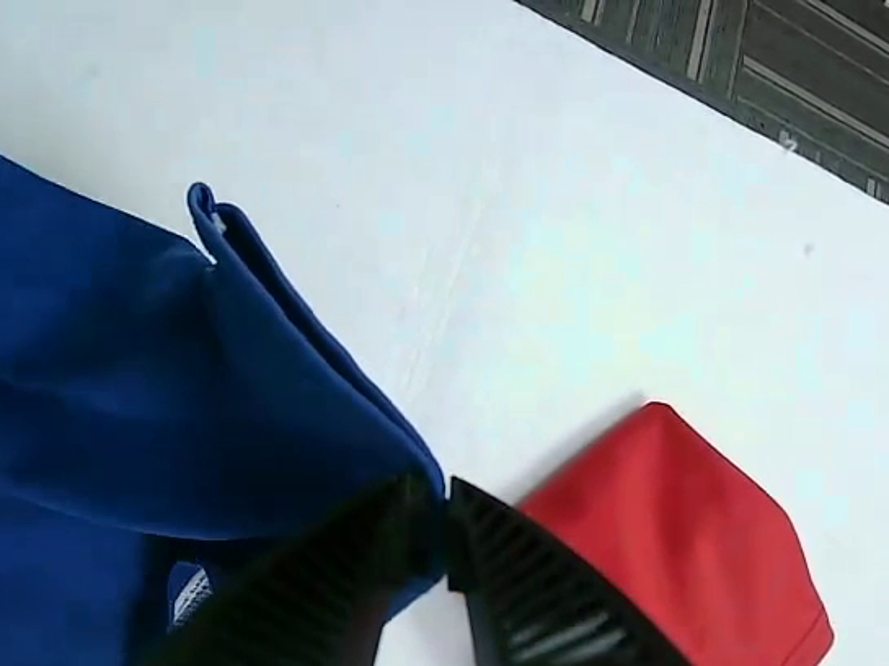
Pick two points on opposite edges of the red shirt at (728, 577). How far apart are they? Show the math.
Physical size ~ 14.9 cm
Edges: (584, 448), (821, 660)
Size in the image = sqrt((821 - 584)**2 + (660 - 448)**2) = 318 px
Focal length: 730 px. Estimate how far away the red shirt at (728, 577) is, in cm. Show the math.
Depth = focal length * physical size / size in the image = 730 * 14.9 / 318 = 34.2 cm
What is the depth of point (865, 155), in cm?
155.5
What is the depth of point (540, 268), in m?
0.382
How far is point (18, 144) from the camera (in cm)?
30.7
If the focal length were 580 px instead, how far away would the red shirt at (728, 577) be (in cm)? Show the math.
Depth = focal length * physical size / size in the image = 580 * 14.9 / 318 = 27.2 cm
